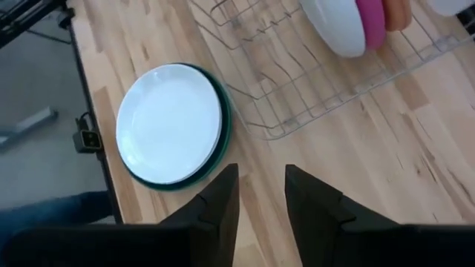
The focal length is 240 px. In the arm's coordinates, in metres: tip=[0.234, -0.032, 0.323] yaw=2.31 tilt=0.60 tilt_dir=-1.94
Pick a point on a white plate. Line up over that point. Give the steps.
White plate: pixel (338, 21)
Going straight down, the gripper lands at: (301, 176)
Offset right in the picture ~ 0.060 m
Offset up in the picture ~ 0.194 m
Picture right, in the arm's axes = (cos(yaw), sin(yaw)) = (cos(2.31), sin(2.31)) = (-0.674, 0.739)
Picture up, in the arm's axes = (-sin(yaw), cos(yaw)) = (-0.739, -0.674)
Move = offset right * picture right + offset up * picture up = 0.060 * (-0.674, 0.739) + 0.194 * (-0.739, -0.674) = (-0.184, -0.086) m
Goal = tip + move = (0.234, -0.032) + (-0.184, -0.086) = (0.050, -0.118) m
Distance to move = sqrt((-0.184)**2 + (-0.086)**2) = 0.203 m
Lined up to begin with (within 0.02 m)? 0.203 >= 0.02, so no
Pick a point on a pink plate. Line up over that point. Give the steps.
Pink plate: pixel (374, 21)
Going straight down, the gripper lands at: (301, 176)
Offset right in the picture ~ 0.101 m
Offset up in the picture ~ 0.187 m
Picture right, in the arm's axes = (cos(yaw), sin(yaw)) = (cos(2.31), sin(2.31)) = (-0.674, 0.739)
Picture up, in the arm's axes = (-sin(yaw), cos(yaw)) = (-0.739, -0.674)
Move = offset right * picture right + offset up * picture up = 0.101 * (-0.674, 0.739) + 0.187 * (-0.739, -0.674) = (-0.206, -0.051) m
Goal = tip + move = (0.234, -0.032) + (-0.206, -0.051) = (0.028, -0.083) m
Distance to move = sqrt((-0.206)**2 + (-0.051)**2) = 0.212 m
Lined up to begin with (within 0.02 m)? 0.212 >= 0.02, so no
